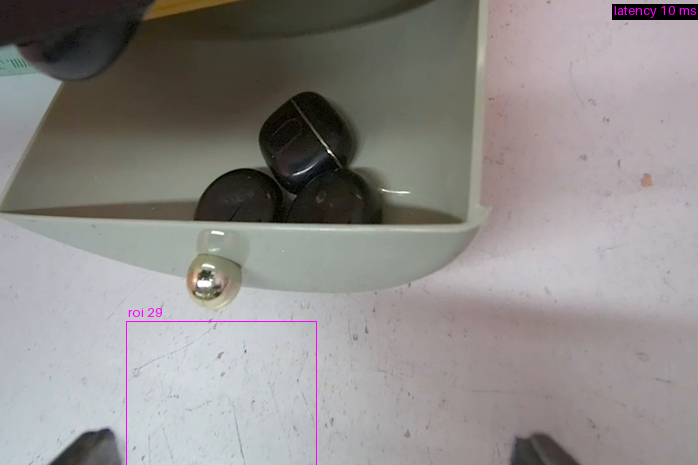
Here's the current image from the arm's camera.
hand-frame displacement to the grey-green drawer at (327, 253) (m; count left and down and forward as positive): (+0.00, -0.01, +0.07)
